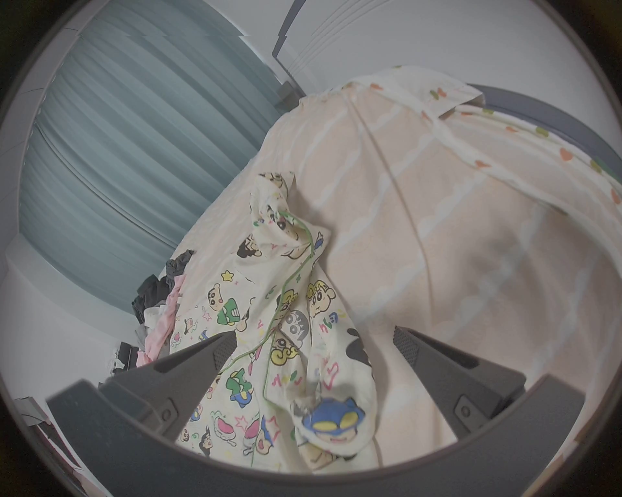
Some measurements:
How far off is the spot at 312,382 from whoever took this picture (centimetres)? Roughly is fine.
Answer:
12 cm
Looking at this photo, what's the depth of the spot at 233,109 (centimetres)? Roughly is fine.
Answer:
100 cm
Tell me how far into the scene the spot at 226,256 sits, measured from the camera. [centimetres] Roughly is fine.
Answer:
40 cm
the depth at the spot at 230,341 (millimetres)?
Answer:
81 mm
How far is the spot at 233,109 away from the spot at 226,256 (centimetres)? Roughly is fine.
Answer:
132 cm
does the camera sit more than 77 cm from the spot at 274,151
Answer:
no
